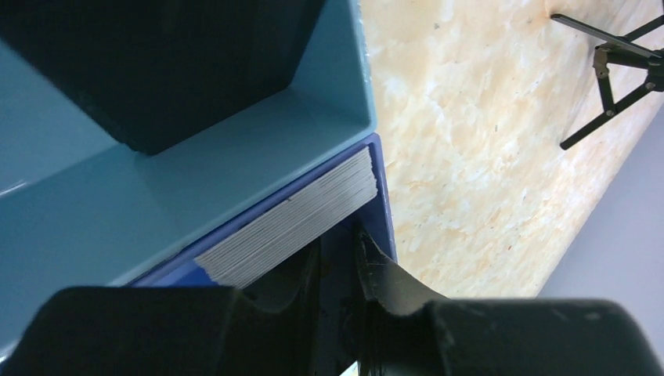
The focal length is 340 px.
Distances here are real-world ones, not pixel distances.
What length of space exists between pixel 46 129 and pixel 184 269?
73mm

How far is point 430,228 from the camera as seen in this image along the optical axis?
0.30 m

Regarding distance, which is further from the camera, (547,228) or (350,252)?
(547,228)

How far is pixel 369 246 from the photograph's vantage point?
0.12 metres

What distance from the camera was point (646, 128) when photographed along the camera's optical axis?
1.982ft

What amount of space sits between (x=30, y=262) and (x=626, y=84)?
0.59 m

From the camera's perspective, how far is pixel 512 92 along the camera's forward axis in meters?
0.27

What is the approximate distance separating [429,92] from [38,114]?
0.19m

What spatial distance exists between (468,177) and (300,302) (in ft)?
0.84

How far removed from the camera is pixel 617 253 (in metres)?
0.66

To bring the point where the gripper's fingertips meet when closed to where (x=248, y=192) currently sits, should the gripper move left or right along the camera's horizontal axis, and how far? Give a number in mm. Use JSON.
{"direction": "left", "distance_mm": 22}

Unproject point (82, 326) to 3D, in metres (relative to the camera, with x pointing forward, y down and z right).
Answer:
(0.032, 0.013, -0.024)

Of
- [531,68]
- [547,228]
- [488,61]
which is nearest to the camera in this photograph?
[488,61]

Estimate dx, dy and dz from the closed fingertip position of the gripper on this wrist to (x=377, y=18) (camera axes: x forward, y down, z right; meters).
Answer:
(0.017, -0.103, 0.019)

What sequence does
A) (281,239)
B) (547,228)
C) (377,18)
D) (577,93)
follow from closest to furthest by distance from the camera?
1. (281,239)
2. (377,18)
3. (577,93)
4. (547,228)

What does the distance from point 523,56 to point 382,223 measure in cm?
21.8

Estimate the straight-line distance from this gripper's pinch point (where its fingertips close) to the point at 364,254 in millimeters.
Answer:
44

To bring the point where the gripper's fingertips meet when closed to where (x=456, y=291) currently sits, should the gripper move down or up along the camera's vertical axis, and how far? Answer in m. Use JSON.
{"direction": "down", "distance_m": 0.106}

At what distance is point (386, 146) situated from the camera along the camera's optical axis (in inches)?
8.45

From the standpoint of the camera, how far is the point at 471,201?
12.69 inches

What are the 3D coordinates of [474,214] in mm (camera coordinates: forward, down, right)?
(338, 26, 137)

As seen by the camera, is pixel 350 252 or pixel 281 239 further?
pixel 350 252

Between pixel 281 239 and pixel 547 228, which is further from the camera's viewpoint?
pixel 547 228

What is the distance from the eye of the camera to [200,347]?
31 mm

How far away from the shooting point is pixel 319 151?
90 mm

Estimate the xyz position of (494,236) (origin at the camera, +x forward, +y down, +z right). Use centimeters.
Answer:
(40.0, 5.7, 18.6)

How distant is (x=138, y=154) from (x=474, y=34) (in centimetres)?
20.4
